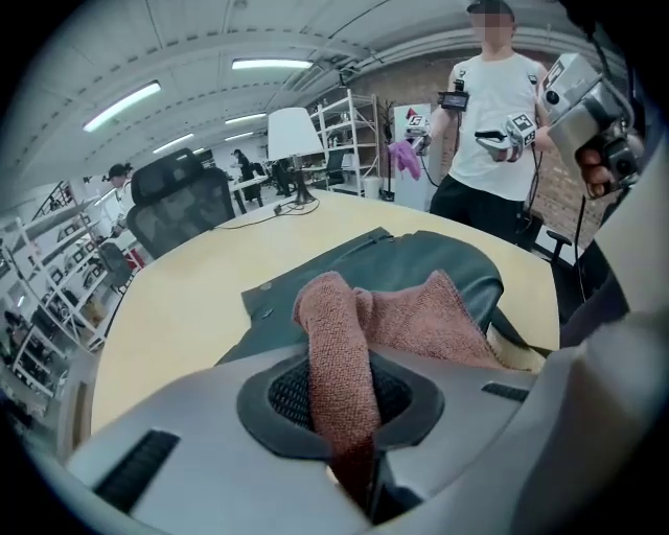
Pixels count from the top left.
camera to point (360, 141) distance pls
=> The camera is 2.71 m from point (360, 141).
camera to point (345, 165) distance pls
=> The camera is 2.83 m from point (345, 165).
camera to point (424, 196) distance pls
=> The camera is 1.97 m from point (424, 196).
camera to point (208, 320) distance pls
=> The camera is 0.22 m from point (208, 320).
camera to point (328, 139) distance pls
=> The camera is 2.95 m from point (328, 139).
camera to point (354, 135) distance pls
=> The camera is 2.30 m from point (354, 135).
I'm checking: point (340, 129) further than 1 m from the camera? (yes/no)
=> Yes
